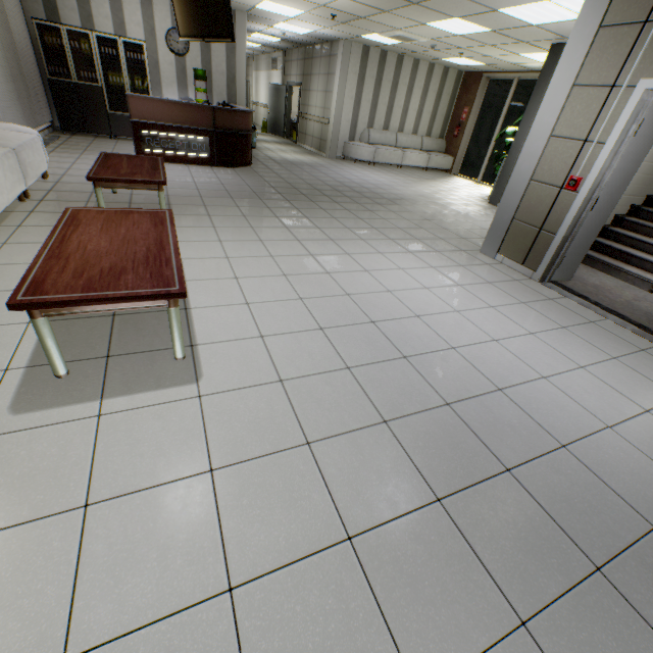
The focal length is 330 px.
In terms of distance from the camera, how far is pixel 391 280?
146 inches

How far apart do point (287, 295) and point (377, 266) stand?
4.60 ft

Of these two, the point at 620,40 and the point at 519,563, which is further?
the point at 620,40

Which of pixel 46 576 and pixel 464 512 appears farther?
pixel 464 512

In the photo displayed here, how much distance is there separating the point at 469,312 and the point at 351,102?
1078 cm

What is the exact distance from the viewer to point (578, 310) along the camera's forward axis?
3748 mm

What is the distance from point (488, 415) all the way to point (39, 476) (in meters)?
2.43

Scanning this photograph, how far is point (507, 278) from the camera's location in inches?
169

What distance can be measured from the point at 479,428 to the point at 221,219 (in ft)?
13.6

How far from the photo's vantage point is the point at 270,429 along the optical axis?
1.82 meters

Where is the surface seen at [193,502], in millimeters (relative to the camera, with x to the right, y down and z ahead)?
(-587, 776, 1440)

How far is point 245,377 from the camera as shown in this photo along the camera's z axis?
2.12 meters

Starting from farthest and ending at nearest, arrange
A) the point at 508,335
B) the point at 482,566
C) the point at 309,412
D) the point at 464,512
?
the point at 508,335 → the point at 309,412 → the point at 464,512 → the point at 482,566

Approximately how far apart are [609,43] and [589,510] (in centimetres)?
451

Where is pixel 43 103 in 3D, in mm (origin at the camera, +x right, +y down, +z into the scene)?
(-6609, -5204, 7621)

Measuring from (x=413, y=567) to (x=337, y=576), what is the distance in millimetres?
325

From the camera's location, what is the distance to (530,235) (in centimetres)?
435

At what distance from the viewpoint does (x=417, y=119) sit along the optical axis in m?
12.3

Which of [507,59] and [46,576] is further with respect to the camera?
[507,59]

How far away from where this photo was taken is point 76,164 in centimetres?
600

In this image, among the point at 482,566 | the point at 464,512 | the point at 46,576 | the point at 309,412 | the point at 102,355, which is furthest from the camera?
the point at 102,355

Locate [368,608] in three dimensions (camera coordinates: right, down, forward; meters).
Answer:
(0.16, 1.05, 1.22)

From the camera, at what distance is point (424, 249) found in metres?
4.80
